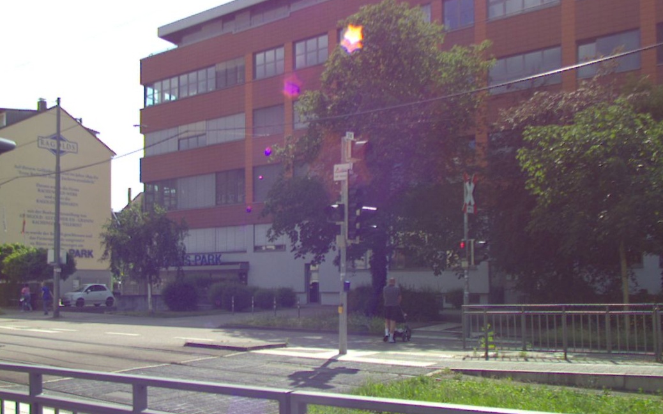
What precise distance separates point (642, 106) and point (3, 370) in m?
21.4

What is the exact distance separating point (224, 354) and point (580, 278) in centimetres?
1603

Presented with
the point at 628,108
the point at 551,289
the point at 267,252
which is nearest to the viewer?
the point at 628,108

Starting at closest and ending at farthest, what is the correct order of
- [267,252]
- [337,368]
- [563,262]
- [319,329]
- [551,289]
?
[337,368] → [319,329] → [563,262] → [551,289] → [267,252]

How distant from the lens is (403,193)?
27.8 m

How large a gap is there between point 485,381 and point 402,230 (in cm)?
1684

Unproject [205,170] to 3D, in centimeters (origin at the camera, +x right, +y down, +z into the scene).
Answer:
(-999, -283, 5006)

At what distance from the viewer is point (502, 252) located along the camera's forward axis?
1028 inches

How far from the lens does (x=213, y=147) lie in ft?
164

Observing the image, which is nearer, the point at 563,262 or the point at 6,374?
the point at 6,374

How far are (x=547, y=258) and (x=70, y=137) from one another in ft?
156

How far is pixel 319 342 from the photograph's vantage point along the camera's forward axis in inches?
700

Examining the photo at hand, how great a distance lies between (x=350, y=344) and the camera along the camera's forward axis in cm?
1764

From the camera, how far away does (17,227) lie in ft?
175

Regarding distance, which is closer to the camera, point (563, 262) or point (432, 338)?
point (432, 338)

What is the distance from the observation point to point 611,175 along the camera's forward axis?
1938cm

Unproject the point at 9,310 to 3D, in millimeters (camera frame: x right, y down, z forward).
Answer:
(-20501, 6320, 37679)

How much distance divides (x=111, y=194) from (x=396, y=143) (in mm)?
42987

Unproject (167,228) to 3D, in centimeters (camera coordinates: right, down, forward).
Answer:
(-794, 95, 3001)

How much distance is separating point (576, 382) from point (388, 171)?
17.3 metres

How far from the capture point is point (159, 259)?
29775 millimetres

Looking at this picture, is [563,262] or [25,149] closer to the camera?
[563,262]

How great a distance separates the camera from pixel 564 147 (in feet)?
64.9
